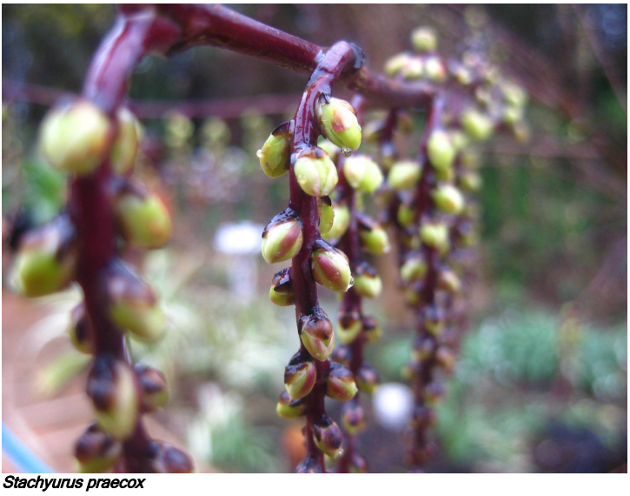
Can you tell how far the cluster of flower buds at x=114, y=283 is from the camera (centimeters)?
5.4 centimeters
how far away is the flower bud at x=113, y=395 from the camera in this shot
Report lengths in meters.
0.057 meters
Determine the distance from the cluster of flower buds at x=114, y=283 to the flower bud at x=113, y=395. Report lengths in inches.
0.4 inches
